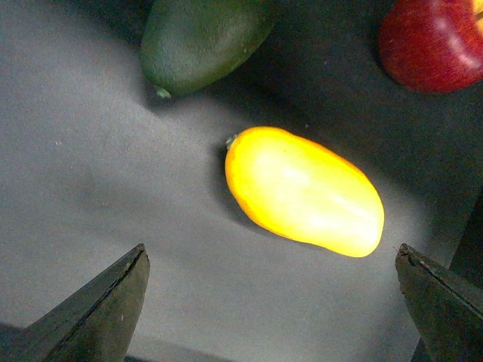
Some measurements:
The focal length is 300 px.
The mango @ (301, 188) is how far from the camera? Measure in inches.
About 6.7 in.
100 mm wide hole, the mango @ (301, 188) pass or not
yes
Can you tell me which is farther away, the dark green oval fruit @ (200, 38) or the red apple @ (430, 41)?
The red apple is deeper.
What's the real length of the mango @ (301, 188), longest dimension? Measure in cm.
I'd put the mango @ (301, 188) at 10.6 cm.
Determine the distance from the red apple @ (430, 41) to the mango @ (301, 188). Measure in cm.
It's about 12.0 cm.
